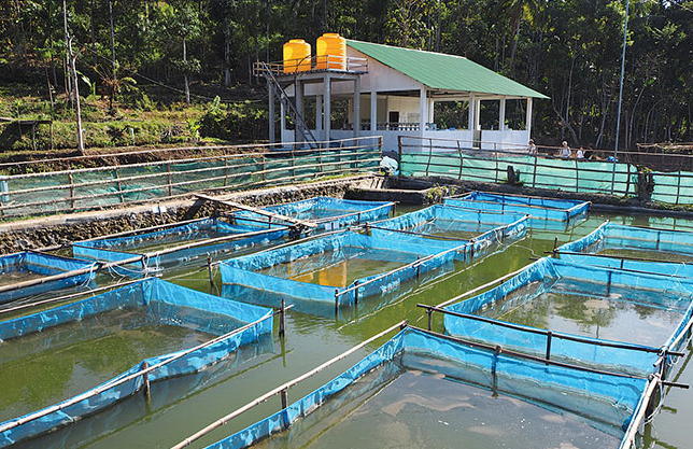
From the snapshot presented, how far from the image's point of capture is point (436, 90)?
91.8 feet

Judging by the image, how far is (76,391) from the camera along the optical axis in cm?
747

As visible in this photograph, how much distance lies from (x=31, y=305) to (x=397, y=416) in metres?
5.97

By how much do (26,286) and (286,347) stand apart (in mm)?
4836

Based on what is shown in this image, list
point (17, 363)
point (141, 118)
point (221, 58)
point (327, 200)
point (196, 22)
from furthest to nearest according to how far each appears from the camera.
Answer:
point (221, 58), point (196, 22), point (141, 118), point (327, 200), point (17, 363)

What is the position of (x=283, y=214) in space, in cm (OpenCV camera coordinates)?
(-198, -31, 1759)

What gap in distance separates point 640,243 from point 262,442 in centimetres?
1216

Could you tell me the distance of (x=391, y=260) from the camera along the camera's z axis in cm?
1329

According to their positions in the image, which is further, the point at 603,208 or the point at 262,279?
the point at 603,208

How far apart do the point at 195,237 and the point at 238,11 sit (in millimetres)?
37018

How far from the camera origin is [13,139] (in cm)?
2755

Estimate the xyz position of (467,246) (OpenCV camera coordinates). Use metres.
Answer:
(2.85, 0.51, 13.13)

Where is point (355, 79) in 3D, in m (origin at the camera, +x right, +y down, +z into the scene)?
(0.44, -6.97, 26.81)

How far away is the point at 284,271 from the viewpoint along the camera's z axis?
12.5 meters

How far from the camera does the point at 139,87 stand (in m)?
43.1

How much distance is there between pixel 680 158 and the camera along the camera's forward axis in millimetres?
25922

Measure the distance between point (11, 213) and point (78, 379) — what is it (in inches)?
288

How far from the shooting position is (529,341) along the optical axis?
25.7 ft

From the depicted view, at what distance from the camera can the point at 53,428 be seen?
625 cm

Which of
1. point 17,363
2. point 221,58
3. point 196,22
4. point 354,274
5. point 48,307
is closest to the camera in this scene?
point 17,363

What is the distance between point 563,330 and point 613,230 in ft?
21.3

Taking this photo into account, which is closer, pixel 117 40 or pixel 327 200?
pixel 327 200

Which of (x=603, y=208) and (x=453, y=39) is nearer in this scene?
(x=603, y=208)
